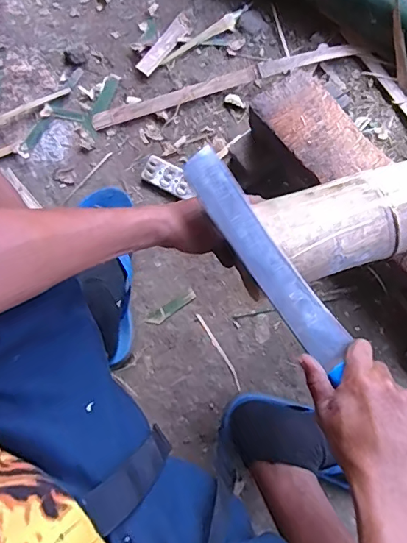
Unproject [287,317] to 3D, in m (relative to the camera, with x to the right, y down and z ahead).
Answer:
(0.081, 0.043, 0.445)

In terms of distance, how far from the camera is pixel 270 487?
0.544 meters

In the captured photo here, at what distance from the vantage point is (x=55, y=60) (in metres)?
0.832

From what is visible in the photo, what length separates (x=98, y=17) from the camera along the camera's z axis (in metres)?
0.843

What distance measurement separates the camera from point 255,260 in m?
0.450

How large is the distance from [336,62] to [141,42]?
13.76 inches

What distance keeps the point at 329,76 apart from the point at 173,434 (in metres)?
0.623

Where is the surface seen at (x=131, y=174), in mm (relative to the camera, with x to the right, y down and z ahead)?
(-118, -163, 788)

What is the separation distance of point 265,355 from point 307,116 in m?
0.351

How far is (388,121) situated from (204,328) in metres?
0.450

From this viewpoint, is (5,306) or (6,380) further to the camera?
(6,380)

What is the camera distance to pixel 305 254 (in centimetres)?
46.6

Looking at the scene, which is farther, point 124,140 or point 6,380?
point 124,140

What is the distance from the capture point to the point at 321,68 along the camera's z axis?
2.524 ft

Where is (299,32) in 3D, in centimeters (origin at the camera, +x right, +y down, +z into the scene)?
(17.5, -43.8, 80.8)

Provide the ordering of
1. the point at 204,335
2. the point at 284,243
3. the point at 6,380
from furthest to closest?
the point at 204,335, the point at 284,243, the point at 6,380

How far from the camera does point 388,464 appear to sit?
1.281 feet

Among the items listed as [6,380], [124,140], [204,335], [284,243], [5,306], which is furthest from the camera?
[124,140]

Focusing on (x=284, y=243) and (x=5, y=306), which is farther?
(x=284, y=243)

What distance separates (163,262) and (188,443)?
10.51 inches

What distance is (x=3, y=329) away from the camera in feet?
1.351

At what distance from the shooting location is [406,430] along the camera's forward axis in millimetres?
397

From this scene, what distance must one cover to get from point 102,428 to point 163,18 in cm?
71.5
